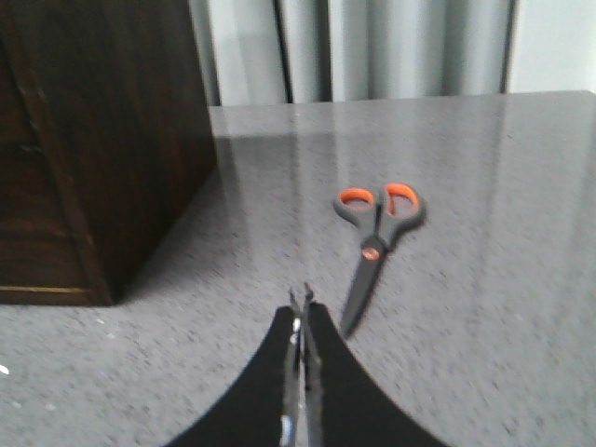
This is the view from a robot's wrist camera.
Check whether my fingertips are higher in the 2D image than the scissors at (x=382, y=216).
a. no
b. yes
a. no

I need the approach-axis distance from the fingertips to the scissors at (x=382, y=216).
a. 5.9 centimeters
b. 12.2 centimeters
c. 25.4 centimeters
c. 25.4 centimeters

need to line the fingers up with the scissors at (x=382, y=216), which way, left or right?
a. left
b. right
b. right

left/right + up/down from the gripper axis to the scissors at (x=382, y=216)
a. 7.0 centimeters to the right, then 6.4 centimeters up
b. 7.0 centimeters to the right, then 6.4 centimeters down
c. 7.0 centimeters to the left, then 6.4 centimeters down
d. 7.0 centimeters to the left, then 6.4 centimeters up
b. 7.0 centimeters to the right, then 6.4 centimeters down

